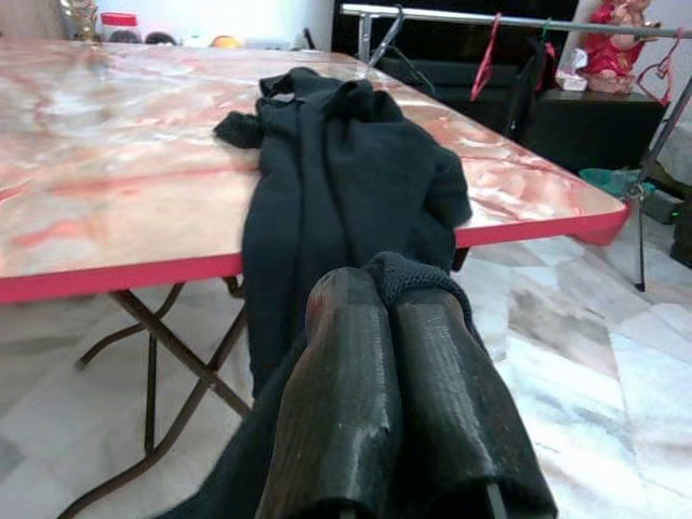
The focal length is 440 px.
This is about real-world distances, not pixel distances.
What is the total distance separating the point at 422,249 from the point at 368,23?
2.819ft

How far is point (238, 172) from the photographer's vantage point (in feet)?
1.23

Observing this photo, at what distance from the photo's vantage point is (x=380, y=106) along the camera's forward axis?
1.343 feet

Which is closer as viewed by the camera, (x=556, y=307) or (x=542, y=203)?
(x=542, y=203)

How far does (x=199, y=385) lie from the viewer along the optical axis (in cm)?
70.4

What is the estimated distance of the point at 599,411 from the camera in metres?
1.11

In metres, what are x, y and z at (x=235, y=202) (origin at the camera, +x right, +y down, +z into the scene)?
(-0.085, -0.042, 0.328)

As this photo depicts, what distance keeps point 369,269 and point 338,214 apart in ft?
0.67

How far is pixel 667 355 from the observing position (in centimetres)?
131.6

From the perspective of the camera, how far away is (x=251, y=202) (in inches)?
12.04

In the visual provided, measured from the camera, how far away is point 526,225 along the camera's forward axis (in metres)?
0.36

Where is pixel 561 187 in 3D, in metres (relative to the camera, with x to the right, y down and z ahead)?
(0.208, -0.070, 0.430)

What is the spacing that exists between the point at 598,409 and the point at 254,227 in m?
1.16

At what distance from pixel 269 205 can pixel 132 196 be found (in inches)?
4.37

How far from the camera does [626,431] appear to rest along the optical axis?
1068 mm

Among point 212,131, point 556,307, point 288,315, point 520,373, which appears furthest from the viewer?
point 556,307

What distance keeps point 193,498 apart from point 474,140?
49.7 centimetres

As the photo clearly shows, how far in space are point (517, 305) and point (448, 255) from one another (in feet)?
4.05

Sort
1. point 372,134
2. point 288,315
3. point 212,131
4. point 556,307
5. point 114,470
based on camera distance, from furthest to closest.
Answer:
point 556,307 > point 114,470 > point 212,131 > point 372,134 > point 288,315

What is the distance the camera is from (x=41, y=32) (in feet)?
3.54

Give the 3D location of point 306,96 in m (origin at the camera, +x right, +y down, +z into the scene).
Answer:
(-0.042, -0.161, 0.435)

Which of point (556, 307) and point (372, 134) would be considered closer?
point (372, 134)

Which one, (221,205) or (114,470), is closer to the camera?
(221,205)
